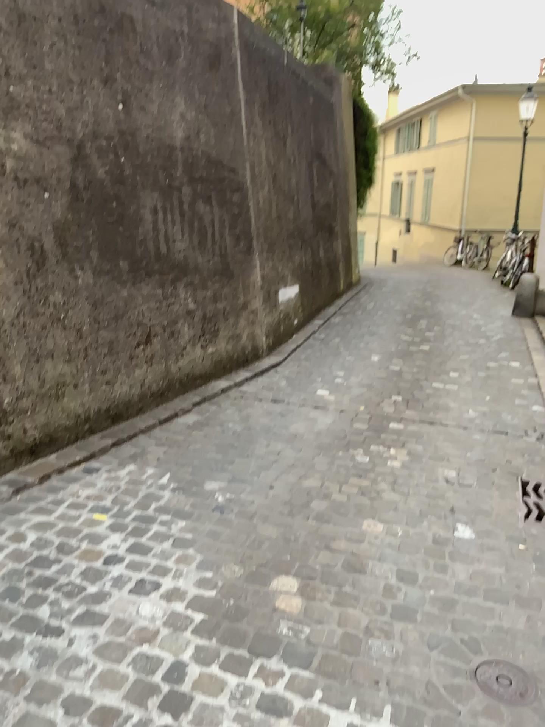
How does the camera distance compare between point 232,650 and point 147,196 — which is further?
point 147,196

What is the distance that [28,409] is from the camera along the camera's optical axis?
2955 mm

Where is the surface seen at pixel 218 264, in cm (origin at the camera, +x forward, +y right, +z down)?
(459, -42, -73)

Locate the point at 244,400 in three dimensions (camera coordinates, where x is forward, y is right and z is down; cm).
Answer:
(418, -20, 27)

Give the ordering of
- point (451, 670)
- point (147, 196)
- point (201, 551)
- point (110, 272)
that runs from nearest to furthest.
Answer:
point (451, 670), point (201, 551), point (110, 272), point (147, 196)

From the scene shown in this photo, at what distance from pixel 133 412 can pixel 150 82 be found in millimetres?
2029

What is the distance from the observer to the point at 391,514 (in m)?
2.68

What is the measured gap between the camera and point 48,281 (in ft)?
9.97

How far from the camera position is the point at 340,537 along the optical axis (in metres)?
2.48

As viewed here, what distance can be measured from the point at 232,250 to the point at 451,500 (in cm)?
274

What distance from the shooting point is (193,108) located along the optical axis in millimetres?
4199

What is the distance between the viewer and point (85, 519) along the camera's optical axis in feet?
8.27

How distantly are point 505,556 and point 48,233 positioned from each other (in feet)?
8.38

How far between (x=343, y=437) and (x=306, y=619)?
167 centimetres

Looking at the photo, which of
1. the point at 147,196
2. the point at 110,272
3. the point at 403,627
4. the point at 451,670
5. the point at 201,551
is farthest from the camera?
the point at 147,196

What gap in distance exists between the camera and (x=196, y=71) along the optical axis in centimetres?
423

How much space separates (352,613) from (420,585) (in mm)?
315

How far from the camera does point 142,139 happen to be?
3.69 metres

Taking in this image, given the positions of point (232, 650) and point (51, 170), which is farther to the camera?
point (51, 170)

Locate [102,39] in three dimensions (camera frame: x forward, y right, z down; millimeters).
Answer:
(3354, -944, -1771)

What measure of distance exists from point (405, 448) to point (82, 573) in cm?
192

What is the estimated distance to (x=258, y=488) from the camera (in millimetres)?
2875

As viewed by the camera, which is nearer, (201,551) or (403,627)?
(403,627)
